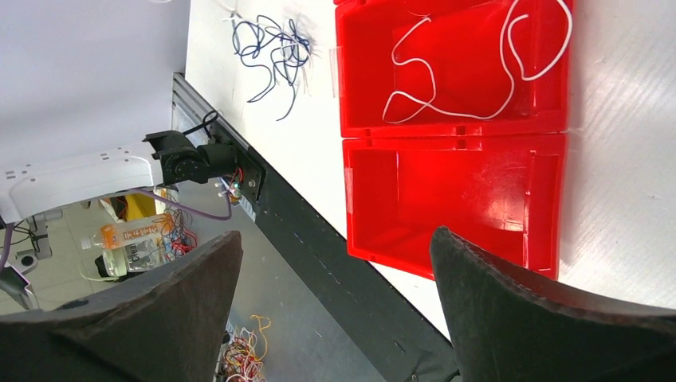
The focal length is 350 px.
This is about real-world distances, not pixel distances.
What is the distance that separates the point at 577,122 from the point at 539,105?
1.89 inches

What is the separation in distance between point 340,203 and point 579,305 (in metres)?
0.407

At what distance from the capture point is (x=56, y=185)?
1.501ft

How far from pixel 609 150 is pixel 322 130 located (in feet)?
1.036

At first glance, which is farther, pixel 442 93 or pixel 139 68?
pixel 139 68

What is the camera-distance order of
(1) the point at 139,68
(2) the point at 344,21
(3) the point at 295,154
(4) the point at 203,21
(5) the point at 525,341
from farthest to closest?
1. (1) the point at 139,68
2. (4) the point at 203,21
3. (3) the point at 295,154
4. (2) the point at 344,21
5. (5) the point at 525,341

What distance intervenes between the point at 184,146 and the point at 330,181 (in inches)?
10.46

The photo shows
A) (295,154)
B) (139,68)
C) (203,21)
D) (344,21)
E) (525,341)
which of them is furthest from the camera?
(139,68)

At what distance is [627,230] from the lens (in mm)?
251

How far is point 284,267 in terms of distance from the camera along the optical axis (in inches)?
23.68

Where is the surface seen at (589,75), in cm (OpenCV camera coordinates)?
(18.5, -8.8, 25.1)

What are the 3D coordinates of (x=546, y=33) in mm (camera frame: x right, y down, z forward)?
(142, -109, 232)

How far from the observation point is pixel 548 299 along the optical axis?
7.2 cm

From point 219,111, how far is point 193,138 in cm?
15.2

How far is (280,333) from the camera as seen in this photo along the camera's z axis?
0.662 meters

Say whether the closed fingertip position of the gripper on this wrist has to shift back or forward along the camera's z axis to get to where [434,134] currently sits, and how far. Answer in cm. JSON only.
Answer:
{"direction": "forward", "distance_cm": 11.5}

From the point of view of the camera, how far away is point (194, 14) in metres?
0.677

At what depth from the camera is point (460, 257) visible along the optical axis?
0.113m

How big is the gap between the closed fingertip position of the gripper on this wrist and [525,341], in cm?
8.7

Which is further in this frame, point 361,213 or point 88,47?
point 88,47

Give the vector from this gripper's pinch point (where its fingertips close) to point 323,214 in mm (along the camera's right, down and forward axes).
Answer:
(-21, 12, 351)

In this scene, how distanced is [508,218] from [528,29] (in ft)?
0.516

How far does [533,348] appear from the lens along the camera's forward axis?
72mm

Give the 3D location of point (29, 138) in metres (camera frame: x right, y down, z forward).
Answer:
(-0.625, -0.112, 0.691)

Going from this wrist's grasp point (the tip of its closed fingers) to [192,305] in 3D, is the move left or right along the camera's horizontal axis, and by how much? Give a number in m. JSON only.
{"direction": "left", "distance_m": 0.041}

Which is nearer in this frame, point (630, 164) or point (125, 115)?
point (630, 164)

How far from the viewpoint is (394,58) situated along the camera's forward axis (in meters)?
0.355
